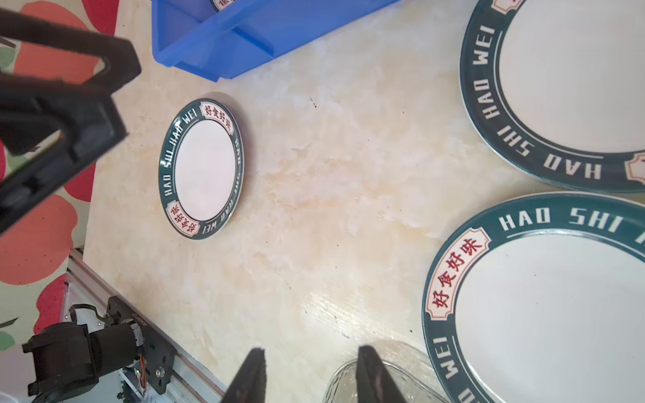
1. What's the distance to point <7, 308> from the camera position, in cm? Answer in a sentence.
Measured from the camera, point <7, 308> is 58.5 centimetres away.
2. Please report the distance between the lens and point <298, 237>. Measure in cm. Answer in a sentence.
Seen from the camera, point <298, 237> lies at a depth of 33.4 centimetres.
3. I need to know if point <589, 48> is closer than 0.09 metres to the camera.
No
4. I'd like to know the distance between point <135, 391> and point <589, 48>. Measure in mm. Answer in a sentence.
From point <135, 391> to point <589, 48> it is 686 millimetres.
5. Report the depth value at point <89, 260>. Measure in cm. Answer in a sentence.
In this image, the depth of point <89, 260> is roughly 60.0 centimetres.
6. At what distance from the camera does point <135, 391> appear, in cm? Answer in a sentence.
In this image, the depth of point <135, 391> is roughly 48.7 centimetres.
